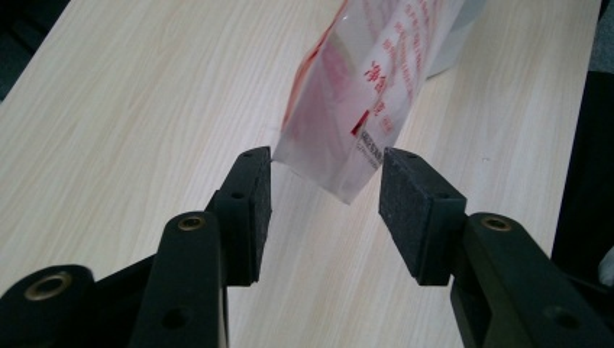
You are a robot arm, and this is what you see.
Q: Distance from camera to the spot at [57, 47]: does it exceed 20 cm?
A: yes
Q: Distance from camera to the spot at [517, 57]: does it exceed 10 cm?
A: yes
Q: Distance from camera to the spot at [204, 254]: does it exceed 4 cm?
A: yes
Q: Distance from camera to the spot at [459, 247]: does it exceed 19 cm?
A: no
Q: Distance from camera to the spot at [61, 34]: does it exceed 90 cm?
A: no
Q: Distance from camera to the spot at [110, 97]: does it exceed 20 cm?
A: yes
